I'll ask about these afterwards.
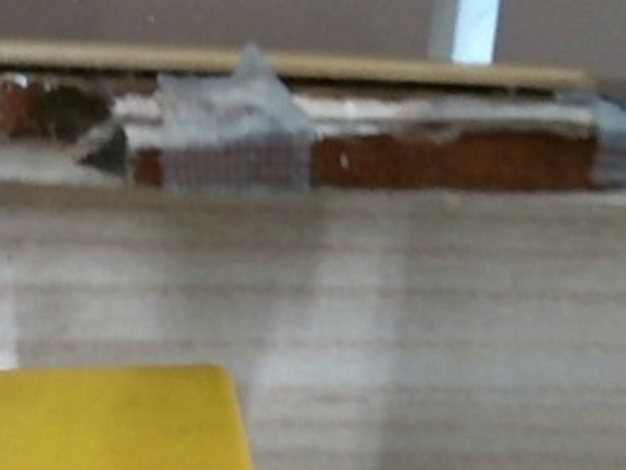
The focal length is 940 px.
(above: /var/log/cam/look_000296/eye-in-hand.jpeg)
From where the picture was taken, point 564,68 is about 33.4 cm away.
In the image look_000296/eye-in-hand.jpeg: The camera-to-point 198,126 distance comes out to 12.2 cm.
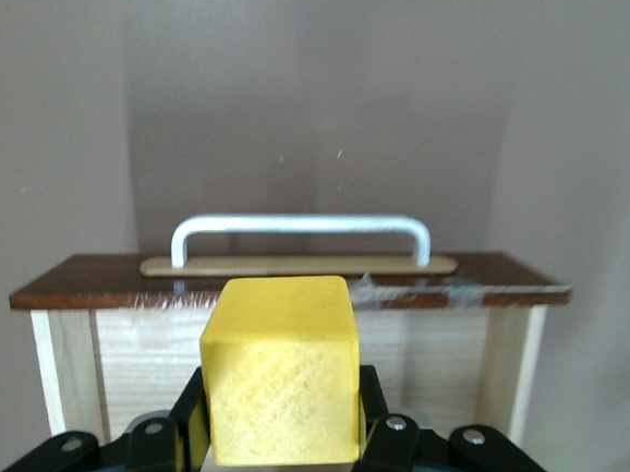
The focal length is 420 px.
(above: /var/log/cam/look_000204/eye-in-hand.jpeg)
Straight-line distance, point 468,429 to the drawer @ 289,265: 17.7 cm.
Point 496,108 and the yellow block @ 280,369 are 35.9 cm apart.
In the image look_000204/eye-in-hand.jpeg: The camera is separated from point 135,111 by 36.6 cm.
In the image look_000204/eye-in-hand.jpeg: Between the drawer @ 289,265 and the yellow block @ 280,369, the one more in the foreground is the yellow block.
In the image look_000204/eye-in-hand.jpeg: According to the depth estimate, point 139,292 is 23.0 cm from the camera.
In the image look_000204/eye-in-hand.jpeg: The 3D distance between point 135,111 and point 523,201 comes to 38.4 cm.
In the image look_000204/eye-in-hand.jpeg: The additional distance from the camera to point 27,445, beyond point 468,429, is 35.1 cm.
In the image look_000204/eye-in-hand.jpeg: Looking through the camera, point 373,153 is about 39.9 cm away.
